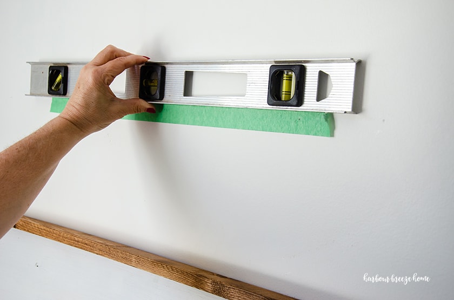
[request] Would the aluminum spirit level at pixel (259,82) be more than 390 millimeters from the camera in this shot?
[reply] yes
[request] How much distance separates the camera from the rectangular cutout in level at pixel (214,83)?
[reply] about 92.9 centimeters
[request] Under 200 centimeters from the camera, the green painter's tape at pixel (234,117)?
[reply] yes
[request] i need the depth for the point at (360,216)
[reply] about 82.2 centimeters
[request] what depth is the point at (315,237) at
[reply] about 85.1 centimeters
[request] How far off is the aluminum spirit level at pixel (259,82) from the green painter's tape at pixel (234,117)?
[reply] about 6.9 centimeters
